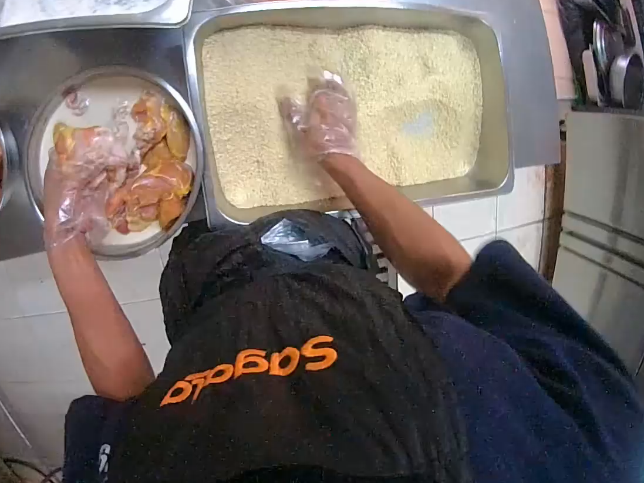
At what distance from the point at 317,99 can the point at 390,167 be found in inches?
7.10

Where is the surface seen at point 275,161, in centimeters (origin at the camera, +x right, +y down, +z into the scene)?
(-7.1, -12.4, 54.6)

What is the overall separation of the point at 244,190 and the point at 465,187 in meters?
0.409

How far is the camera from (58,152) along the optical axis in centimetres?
34.6

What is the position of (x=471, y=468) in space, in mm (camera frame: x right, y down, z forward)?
(139, 195, 250)

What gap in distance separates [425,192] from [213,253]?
1.295 ft

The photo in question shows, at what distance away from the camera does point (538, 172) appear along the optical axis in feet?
5.504

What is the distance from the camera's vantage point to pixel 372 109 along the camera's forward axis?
57.9cm

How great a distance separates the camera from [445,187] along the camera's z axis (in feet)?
2.109

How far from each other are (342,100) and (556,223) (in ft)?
5.519

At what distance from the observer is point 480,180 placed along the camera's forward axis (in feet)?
2.133

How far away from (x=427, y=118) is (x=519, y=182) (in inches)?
52.92

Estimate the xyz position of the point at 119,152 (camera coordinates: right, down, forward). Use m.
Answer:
(-0.256, -0.115, 0.400)

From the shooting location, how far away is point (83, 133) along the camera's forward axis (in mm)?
351

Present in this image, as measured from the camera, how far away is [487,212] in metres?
1.685

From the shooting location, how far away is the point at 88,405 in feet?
0.935

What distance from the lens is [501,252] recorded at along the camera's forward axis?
0.286 meters
